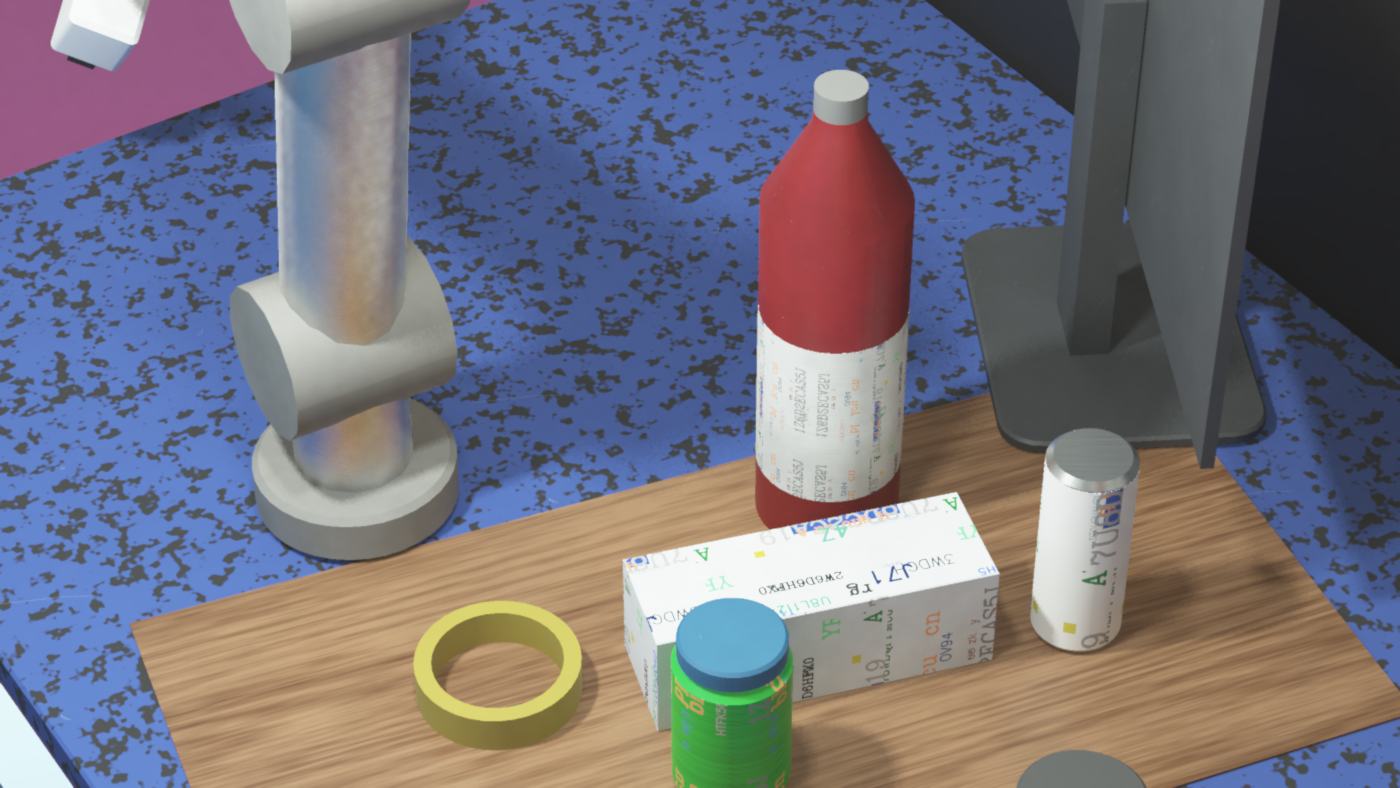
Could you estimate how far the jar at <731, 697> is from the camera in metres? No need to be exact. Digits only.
1.7
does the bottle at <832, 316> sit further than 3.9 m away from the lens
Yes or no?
No.
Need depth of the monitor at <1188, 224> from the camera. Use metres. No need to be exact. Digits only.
1.8
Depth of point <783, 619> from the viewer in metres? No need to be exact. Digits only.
1.8
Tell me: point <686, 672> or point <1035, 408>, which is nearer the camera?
point <686, 672>
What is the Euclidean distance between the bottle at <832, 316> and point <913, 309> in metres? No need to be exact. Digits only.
0.3
